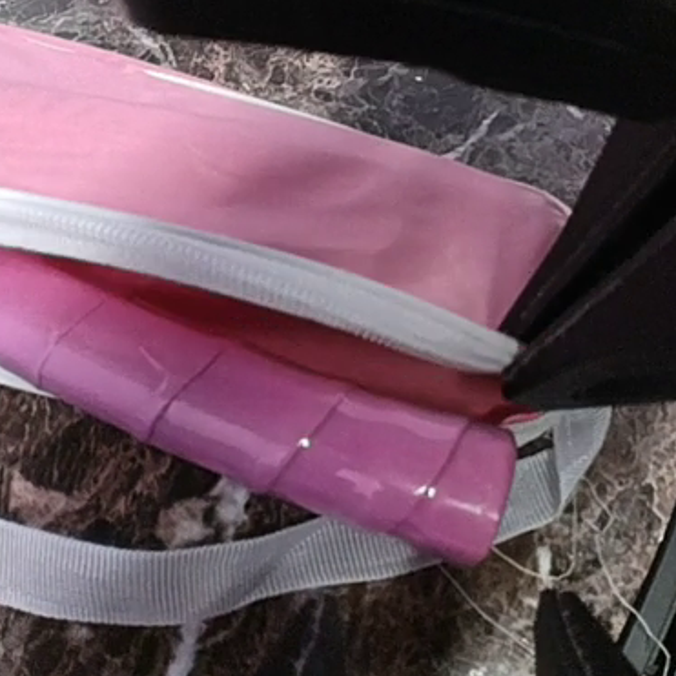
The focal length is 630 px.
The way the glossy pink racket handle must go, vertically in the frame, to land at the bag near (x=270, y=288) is up.
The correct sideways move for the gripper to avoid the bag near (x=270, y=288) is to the right.
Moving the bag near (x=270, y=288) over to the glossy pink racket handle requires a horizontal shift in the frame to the right.
